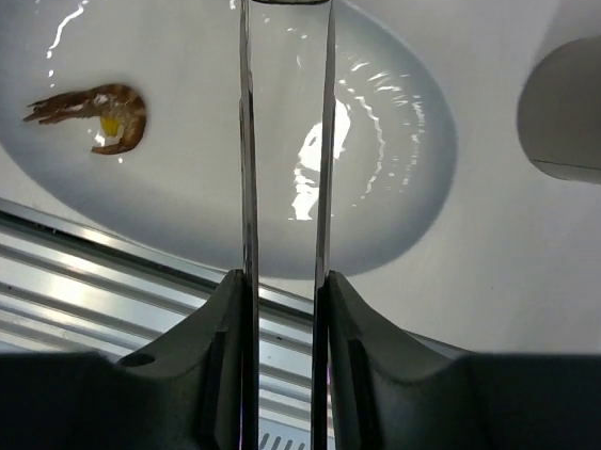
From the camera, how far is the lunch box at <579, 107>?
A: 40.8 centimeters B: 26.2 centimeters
B: 26.2 centimeters
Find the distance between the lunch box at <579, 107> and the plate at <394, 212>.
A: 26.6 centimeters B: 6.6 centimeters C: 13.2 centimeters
C: 13.2 centimeters
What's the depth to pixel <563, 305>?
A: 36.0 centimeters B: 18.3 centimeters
A: 36.0 centimeters
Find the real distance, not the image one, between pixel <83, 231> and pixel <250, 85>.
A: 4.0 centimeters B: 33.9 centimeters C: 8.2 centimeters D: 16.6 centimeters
D: 16.6 centimeters
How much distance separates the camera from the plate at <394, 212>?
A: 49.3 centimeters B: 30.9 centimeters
B: 30.9 centimeters
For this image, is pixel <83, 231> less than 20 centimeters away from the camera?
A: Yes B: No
B: No
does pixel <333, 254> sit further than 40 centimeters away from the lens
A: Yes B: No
B: No
